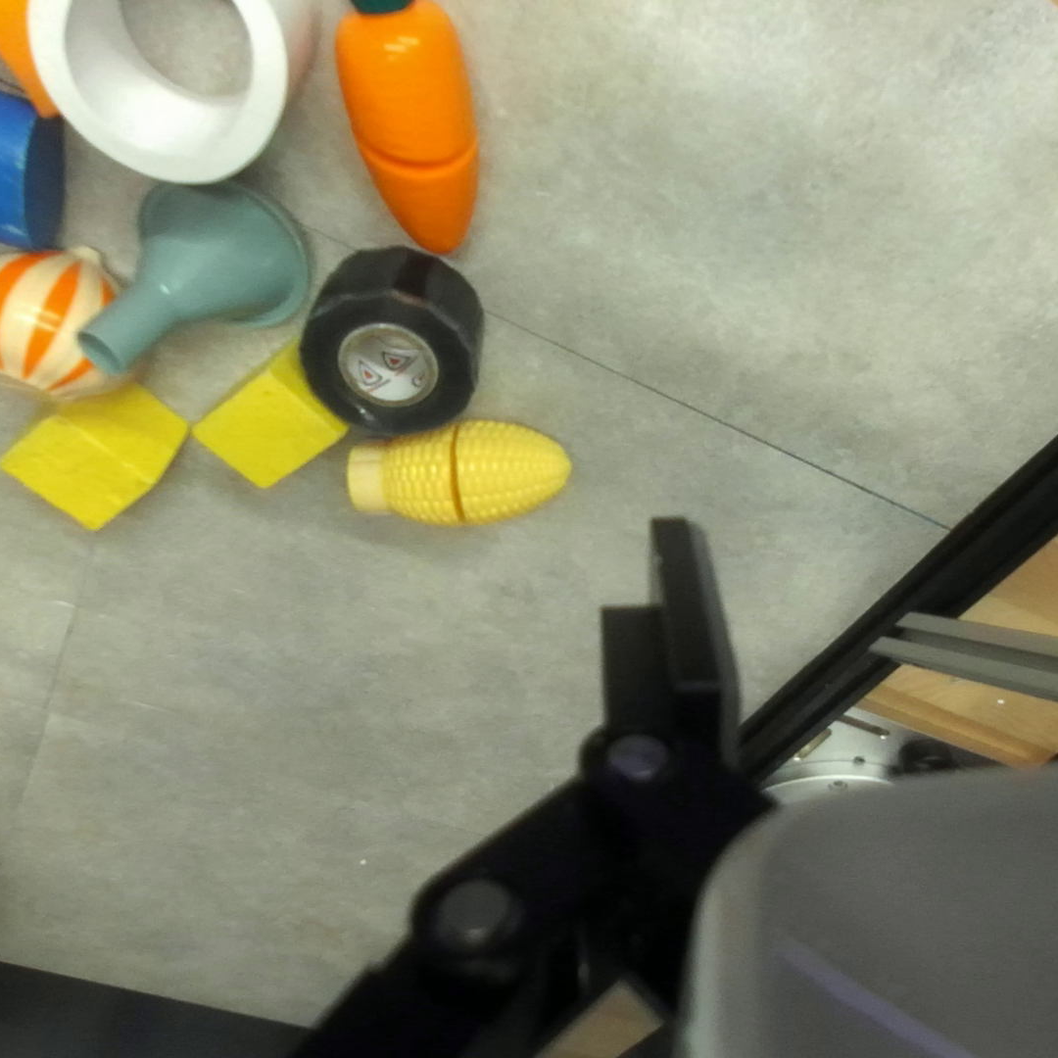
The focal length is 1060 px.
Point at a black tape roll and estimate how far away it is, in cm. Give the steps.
Location: (396, 321)
Edge pixels: (310, 312), (477, 368)
Apparent size = √((477 − 310)² + (368 − 312)²) = 176 px
Real size ≈ 5.3 cm
Depth = focal length × real size / apparent size = 1060 × 5.3 / 176 = 31.9 cm
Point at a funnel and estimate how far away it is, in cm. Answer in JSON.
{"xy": [225, 269], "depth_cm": 32.3}
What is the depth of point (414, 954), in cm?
9.4
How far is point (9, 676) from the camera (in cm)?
49.5
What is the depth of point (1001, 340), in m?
0.357
